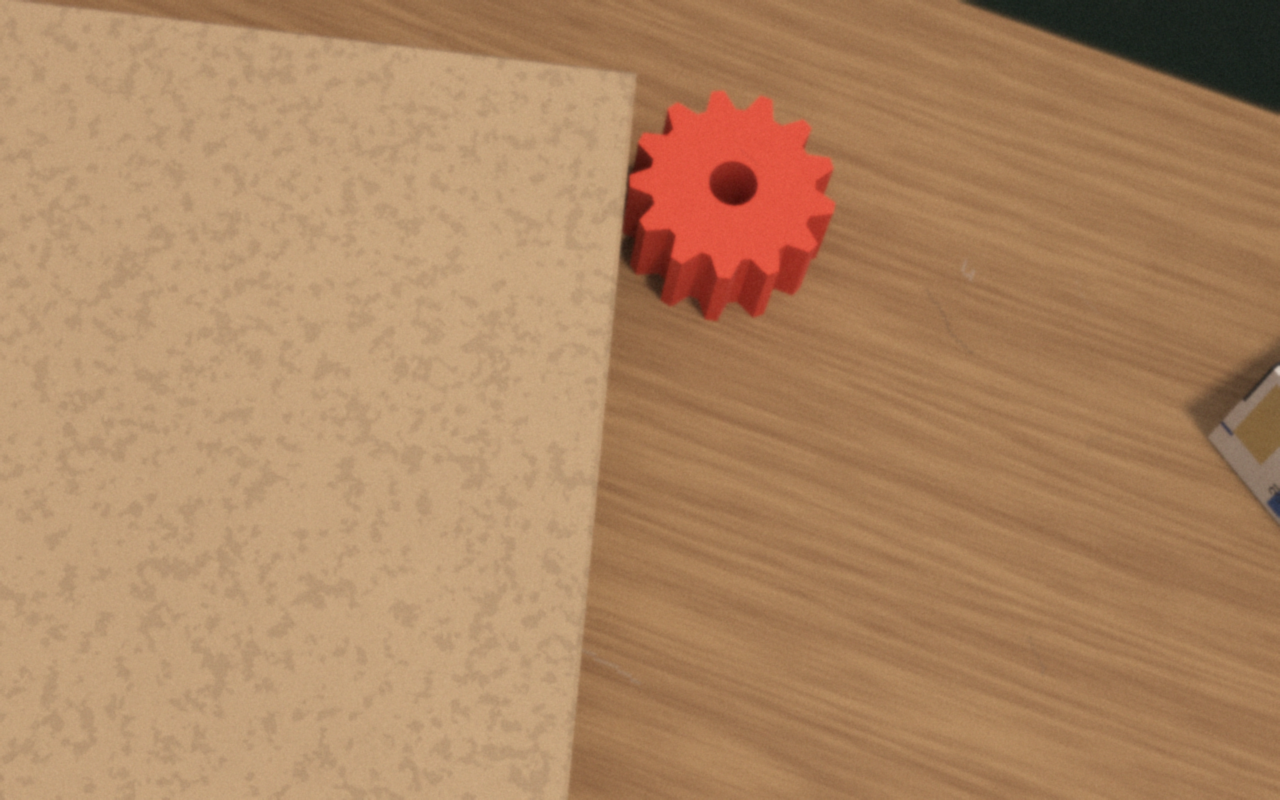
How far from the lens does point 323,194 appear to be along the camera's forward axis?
395 millimetres

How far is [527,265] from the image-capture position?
1.291ft

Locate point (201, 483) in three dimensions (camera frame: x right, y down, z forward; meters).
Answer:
(-0.067, 0.013, 0.376)

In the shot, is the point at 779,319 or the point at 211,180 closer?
the point at 211,180

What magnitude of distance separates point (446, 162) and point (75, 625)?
0.313 feet

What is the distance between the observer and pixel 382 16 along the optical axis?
1.426ft

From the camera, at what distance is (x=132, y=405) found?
0.379 metres

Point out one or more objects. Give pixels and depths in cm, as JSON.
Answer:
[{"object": "gear", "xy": [727, 205], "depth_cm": 40.7}]

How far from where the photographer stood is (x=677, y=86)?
0.435 meters

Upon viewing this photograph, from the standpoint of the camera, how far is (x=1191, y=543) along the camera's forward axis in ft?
1.355

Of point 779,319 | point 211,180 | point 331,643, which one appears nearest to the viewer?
point 331,643

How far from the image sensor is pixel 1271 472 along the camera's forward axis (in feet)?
1.336

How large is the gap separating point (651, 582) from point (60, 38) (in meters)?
0.132

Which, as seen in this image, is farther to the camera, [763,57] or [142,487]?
[763,57]

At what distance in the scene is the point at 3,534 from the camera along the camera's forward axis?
37.0 cm

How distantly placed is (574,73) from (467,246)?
3.6 cm

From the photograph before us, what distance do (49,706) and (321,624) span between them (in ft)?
0.136

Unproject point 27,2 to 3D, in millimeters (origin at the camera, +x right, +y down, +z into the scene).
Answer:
(-101, -65, 402)
